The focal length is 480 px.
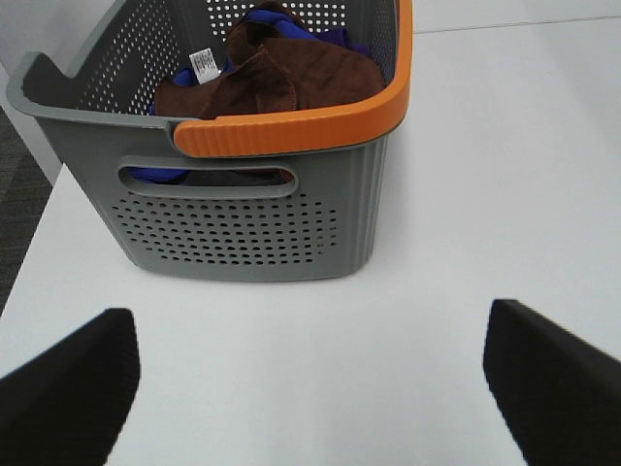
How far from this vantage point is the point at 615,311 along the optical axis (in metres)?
0.394

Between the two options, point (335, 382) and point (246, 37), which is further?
point (246, 37)

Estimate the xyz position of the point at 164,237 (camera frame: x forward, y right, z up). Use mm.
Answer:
(380, -114, -20)

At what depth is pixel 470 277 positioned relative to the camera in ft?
1.388

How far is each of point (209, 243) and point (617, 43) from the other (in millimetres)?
628

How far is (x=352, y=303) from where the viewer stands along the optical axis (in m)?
0.412

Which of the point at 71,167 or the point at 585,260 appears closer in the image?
the point at 71,167

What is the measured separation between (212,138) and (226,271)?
0.534ft

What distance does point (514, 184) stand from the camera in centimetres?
49.4

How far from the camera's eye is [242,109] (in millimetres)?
471

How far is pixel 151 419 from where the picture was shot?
1.169ft

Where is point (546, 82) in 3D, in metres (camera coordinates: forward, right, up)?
(0.608, 0.299, 0.163)

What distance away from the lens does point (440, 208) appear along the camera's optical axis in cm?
47.8

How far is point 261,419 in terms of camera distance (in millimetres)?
352

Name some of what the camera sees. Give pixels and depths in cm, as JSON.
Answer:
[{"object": "dark brown towel", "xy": [277, 73], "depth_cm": 45.4}]

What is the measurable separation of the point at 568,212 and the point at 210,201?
345 millimetres

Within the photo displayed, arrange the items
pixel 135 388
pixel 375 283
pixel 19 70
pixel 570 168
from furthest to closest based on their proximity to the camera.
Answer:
1. pixel 570 168
2. pixel 375 283
3. pixel 19 70
4. pixel 135 388

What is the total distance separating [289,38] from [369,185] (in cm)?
30.8
